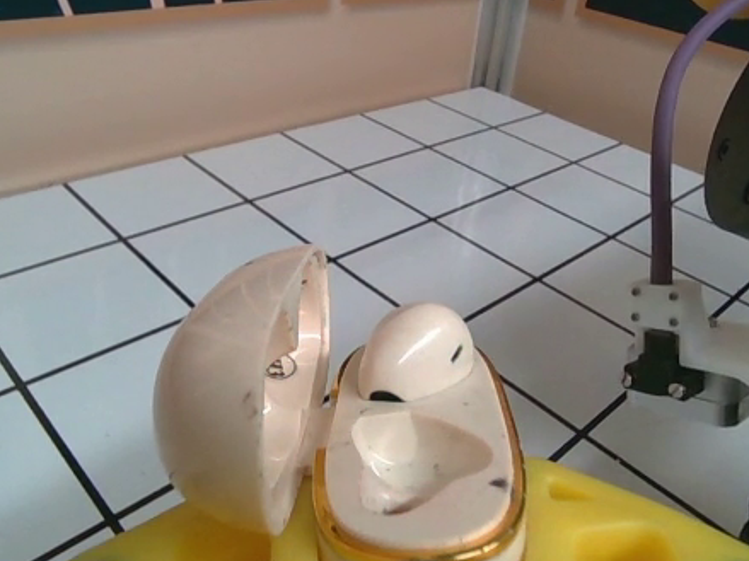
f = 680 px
[request] If a push sent the lid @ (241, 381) sliding toward the earbud @ (418, 352), which direction would it head from the camera's viewpoint, right or left?
[reply] right
[request] Turn the photo upside down with a half-turn. Is the earbud @ (418, 352) then to the right or left of the lid?
[reply] left
